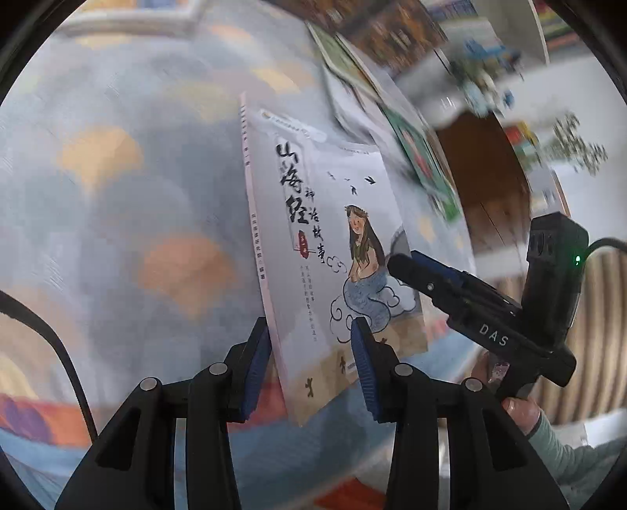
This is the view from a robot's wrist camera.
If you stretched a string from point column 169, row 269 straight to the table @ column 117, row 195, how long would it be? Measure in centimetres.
4.9cm
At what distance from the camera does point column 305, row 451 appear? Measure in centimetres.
11.8cm
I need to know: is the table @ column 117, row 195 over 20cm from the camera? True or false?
false
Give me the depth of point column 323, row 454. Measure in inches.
4.9in
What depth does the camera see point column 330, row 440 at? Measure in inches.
5.2in
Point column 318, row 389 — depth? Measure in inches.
5.4in
